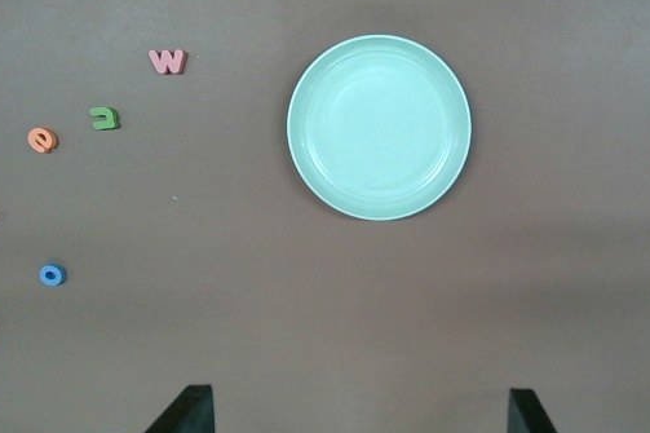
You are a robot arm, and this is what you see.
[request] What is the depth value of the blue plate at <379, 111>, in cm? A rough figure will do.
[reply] 55
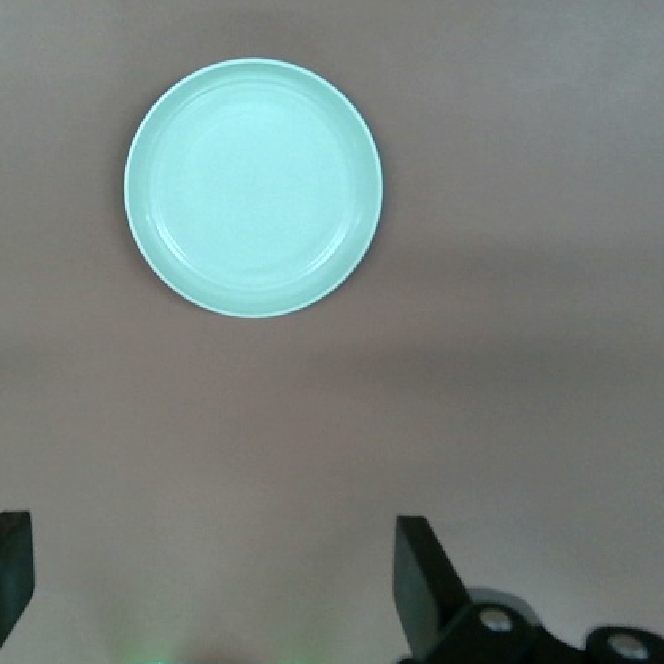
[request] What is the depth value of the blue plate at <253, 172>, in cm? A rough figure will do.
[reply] 49
